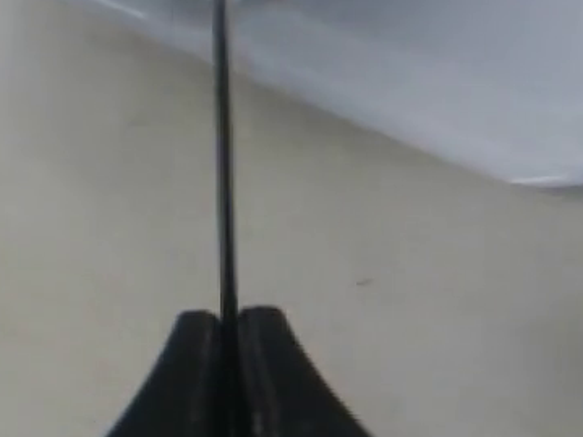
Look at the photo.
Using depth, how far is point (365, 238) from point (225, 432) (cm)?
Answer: Approx. 10 cm
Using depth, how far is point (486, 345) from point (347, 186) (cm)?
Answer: Approx. 5 cm
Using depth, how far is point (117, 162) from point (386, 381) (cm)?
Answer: Approx. 9 cm
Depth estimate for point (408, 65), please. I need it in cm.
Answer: Approx. 18 cm
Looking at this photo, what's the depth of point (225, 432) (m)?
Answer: Approx. 0.10 m
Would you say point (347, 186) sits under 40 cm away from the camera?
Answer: Yes
